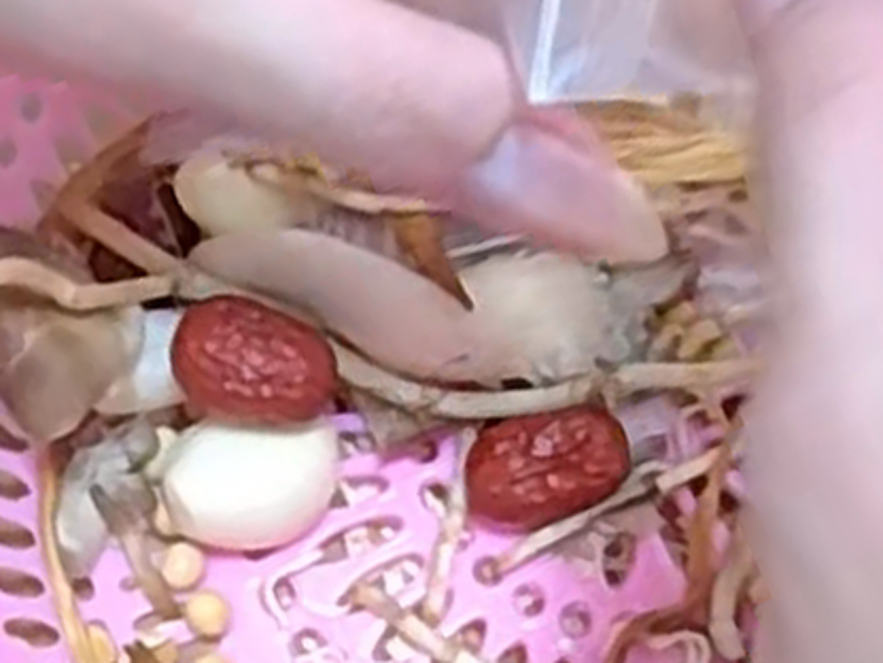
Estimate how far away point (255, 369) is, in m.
0.236
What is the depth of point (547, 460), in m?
0.245
